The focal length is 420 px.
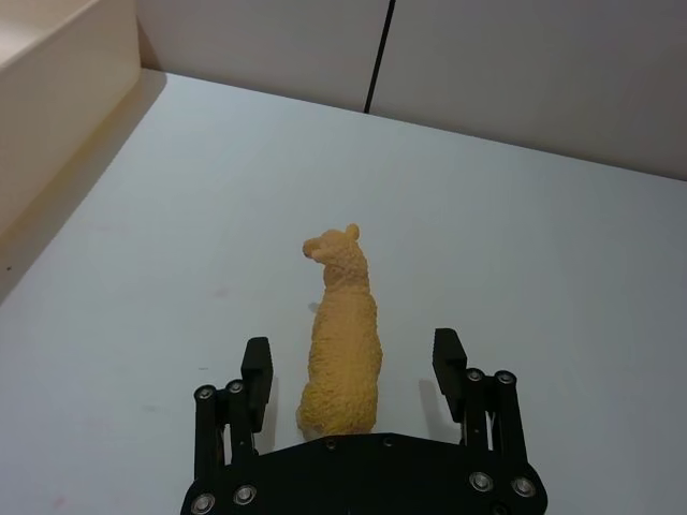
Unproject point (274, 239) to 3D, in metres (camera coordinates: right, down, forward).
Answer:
(-0.041, -0.011, 0.257)

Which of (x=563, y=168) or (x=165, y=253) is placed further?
(x=563, y=168)

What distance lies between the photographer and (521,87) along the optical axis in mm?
349

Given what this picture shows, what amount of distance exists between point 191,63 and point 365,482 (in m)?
0.36

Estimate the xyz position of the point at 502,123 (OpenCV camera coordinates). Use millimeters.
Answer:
(143, -120, 375)

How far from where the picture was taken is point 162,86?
13.39 inches

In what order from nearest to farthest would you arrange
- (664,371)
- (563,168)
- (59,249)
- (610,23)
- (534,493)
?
(534,493), (59,249), (664,371), (610,23), (563,168)

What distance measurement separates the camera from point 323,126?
34.6 centimetres

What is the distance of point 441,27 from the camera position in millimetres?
321

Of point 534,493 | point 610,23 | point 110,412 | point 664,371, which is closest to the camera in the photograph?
point 534,493

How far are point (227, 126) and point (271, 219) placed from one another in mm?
102

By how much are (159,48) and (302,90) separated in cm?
12.2

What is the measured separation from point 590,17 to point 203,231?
0.31m

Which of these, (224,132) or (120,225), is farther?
(224,132)

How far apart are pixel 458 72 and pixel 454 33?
0.03 m

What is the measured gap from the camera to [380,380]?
20.8 centimetres

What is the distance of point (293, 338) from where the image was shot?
0.21m

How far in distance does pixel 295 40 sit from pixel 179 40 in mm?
96

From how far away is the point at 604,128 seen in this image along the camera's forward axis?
1.218 ft

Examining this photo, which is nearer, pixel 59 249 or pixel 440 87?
pixel 59 249

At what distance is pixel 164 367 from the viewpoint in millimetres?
191

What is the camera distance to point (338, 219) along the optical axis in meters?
0.28

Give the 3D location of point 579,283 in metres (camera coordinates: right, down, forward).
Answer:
(0.159, 0.017, 0.282)
